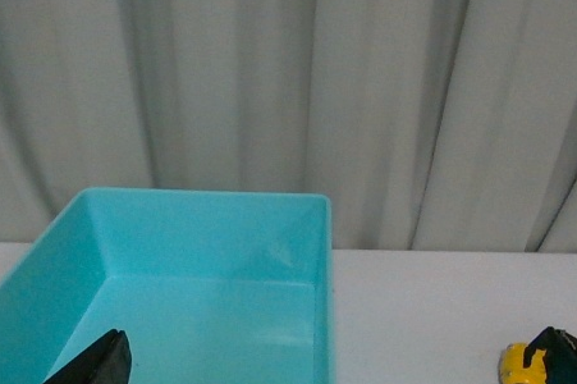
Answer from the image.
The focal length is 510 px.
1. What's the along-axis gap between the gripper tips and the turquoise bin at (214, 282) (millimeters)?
350 mm
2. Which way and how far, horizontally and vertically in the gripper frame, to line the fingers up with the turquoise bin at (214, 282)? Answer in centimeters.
7.7 cm left, then 24.4 cm down
